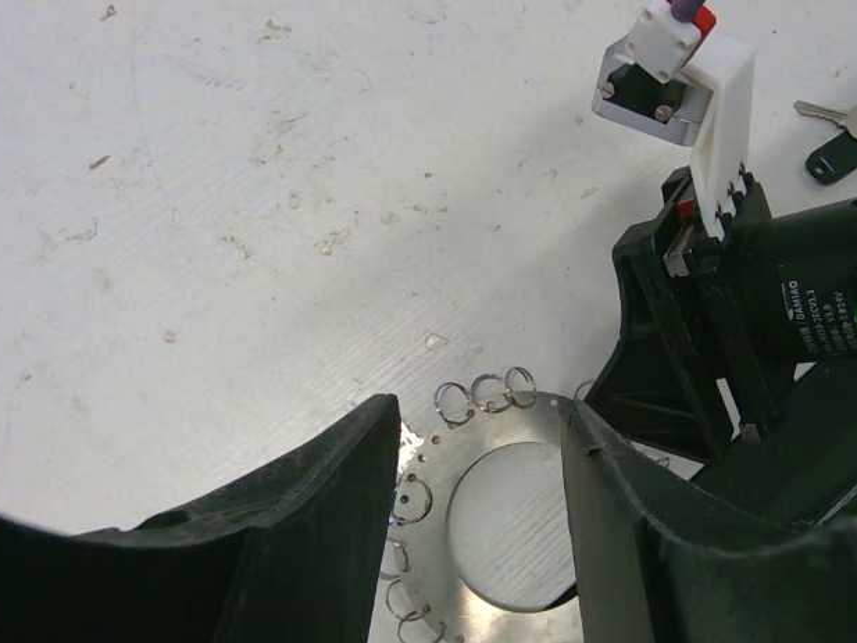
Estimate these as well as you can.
The approach-axis offset between the TCP and the dark key at (842, 145) is 0.232m.
The arm's lateral step to align the jaws with the dark key at (842, 145) is 0.205m right.
